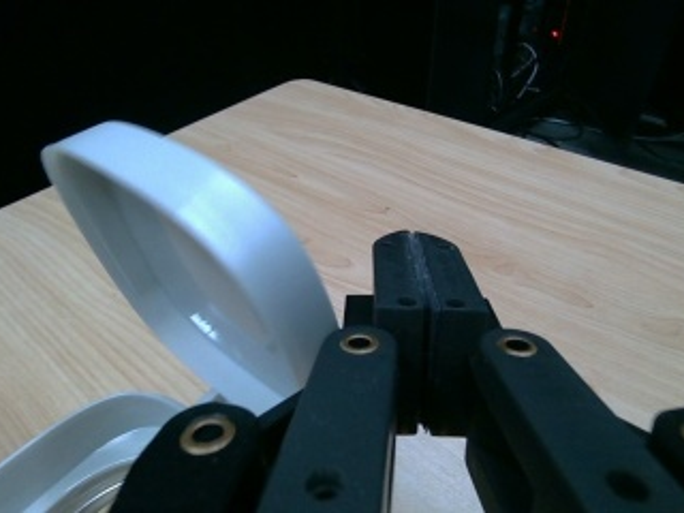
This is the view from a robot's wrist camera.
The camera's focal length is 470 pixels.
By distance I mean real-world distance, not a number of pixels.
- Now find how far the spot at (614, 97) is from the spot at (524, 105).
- Roughly 33.6 cm.
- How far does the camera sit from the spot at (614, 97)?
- Roughly 172.9 cm.
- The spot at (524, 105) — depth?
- Roughly 189.0 cm.
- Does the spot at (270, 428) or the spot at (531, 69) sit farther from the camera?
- The spot at (531, 69).
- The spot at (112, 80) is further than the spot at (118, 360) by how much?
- Roughly 49.5 cm.
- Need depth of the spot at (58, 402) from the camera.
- Roughly 26.2 cm.
